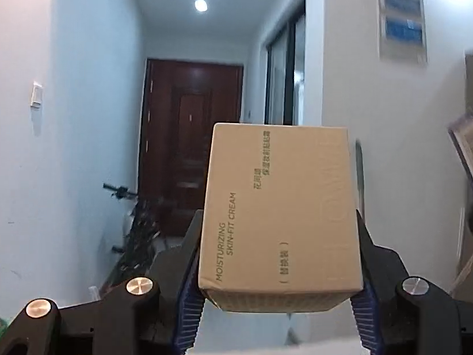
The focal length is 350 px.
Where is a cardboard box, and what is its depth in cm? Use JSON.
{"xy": [278, 235], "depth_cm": 8.7}
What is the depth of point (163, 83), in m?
4.08
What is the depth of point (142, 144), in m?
3.97
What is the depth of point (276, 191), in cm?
9.4
